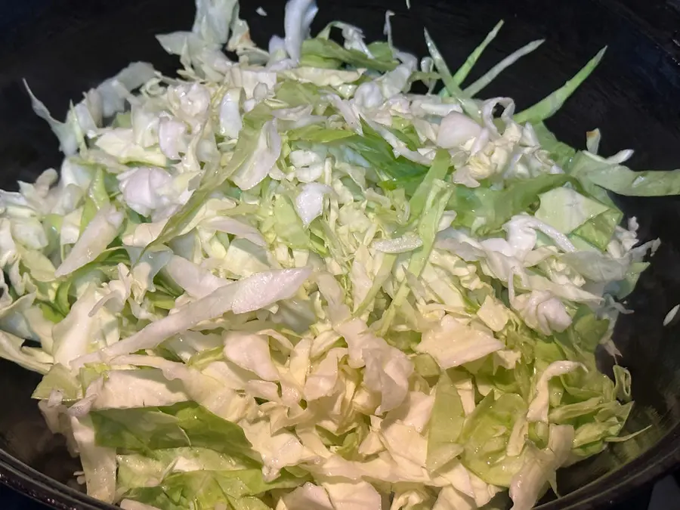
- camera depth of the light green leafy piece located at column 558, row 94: 42 centimeters
